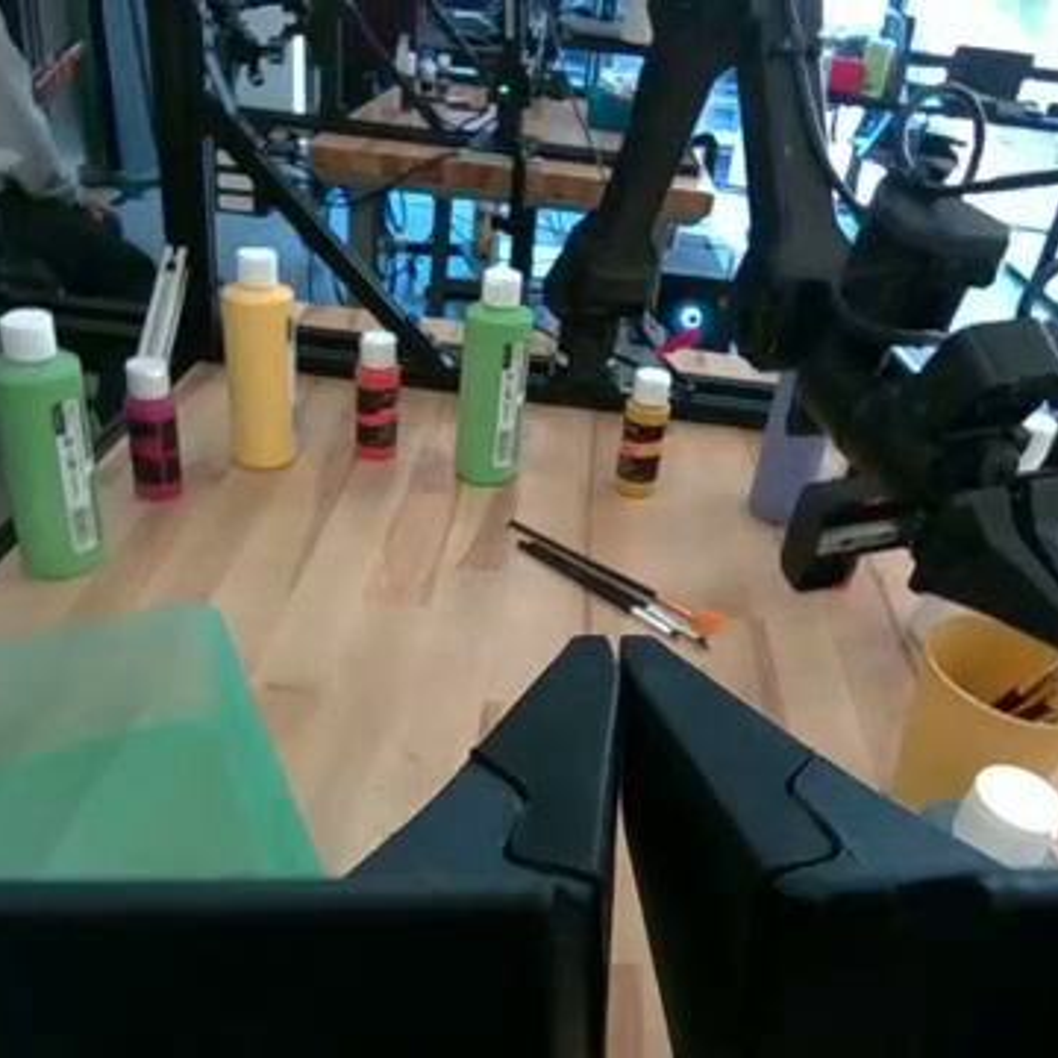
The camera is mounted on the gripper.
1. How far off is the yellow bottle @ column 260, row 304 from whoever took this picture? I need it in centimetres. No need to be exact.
Approximately 66 cm
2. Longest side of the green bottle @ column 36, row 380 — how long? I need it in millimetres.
Approximately 163 mm
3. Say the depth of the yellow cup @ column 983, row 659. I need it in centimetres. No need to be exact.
Approximately 48 cm
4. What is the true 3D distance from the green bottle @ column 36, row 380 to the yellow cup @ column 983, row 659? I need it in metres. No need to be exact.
Approximately 0.53 m
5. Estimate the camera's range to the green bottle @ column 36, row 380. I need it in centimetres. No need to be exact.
Approximately 53 cm
